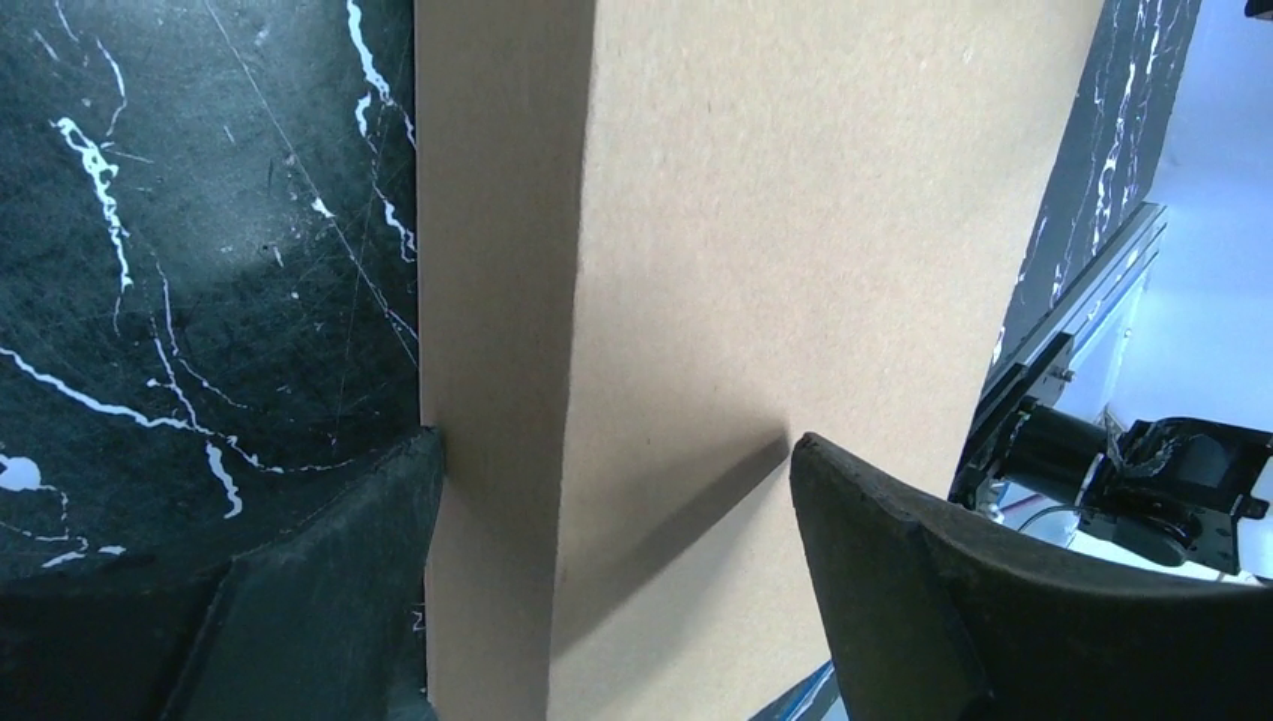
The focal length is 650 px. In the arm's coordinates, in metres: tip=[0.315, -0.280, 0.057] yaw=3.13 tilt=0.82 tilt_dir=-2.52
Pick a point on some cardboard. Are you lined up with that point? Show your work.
Cardboard: pixel (731, 179)
Going straight down, the gripper lands at: (614, 443)
Error right in the image ~ 0.004 m
Error up in the image ~ 0.061 m
Image right, in the arm's axes = (cos(yaw), sin(yaw)) = (cos(3.13), sin(3.13)) = (-1.000, 0.012)
Image up, in the arm's axes = (-sin(yaw), cos(yaw)) = (-0.012, -1.000)
Move = error right * image right + error up * image up = 0.004 * (-1.000, 0.012) + 0.061 * (-0.012, -1.000) = (-0.005, -0.061) m
Target = tip + move = (0.315, -0.280) + (-0.005, -0.061) = (0.310, -0.341) m
Distance to move = sqrt((-0.005)**2 + (-0.061)**2) = 0.061 m
Lined up (within 0.02 m)? 0.061 >= 0.02, so no
